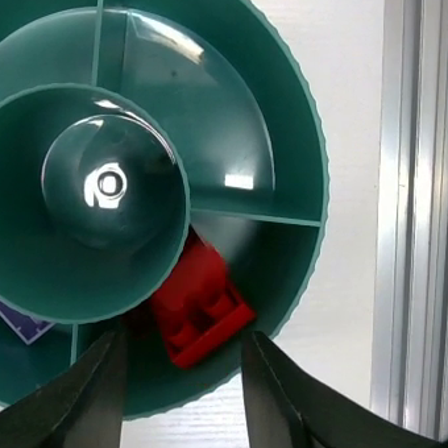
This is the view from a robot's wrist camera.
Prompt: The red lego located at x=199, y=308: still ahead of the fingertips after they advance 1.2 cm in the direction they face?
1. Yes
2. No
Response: 1.

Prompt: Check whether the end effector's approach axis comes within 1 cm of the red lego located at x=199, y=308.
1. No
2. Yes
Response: 1.

